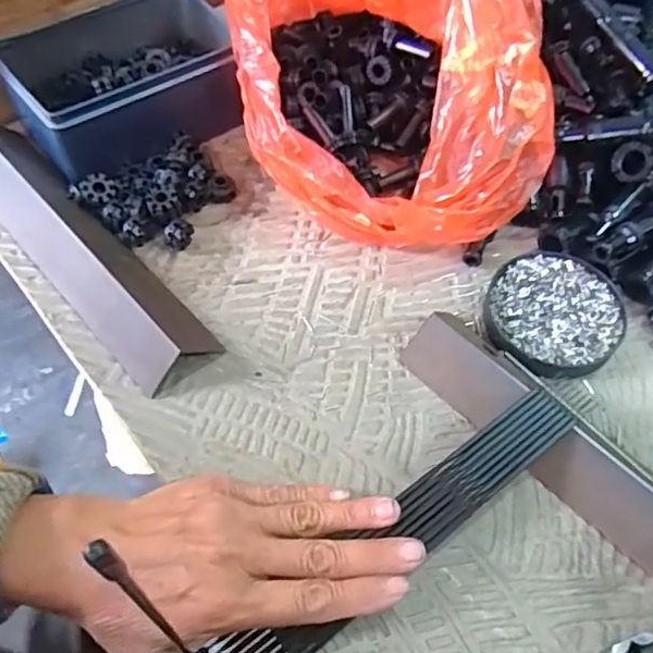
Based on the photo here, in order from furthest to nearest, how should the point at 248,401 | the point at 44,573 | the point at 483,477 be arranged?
the point at 248,401
the point at 483,477
the point at 44,573

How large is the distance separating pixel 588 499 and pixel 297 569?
0.154 metres

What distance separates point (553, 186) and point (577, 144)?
3.0 centimetres

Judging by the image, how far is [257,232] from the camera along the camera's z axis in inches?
17.09

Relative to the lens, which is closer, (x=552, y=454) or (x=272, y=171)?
(x=552, y=454)

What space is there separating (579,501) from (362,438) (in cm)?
11.9

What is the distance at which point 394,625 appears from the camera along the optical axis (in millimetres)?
292

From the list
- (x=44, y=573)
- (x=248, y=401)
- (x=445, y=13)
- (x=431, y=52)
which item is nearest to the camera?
(x=44, y=573)

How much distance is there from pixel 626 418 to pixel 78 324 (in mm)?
325

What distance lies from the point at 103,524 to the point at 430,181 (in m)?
0.278

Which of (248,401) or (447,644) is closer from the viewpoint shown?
(447,644)

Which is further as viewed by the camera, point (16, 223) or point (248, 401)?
point (16, 223)

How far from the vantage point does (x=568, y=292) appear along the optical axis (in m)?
0.391

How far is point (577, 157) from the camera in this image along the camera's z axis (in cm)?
41.9

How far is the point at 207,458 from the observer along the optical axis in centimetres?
34.2

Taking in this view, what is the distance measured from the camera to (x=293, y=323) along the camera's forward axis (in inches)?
15.34

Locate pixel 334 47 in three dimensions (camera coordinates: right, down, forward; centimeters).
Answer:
(0.8, -20.3, 48.3)

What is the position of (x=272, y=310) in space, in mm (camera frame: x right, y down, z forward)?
(-31, -8, 395)

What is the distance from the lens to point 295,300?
400 millimetres

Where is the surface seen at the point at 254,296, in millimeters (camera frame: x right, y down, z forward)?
(-43, -17, 402)

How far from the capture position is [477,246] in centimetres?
40.8

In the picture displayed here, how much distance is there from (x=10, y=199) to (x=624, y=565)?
1.393 feet

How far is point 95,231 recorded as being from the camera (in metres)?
0.417
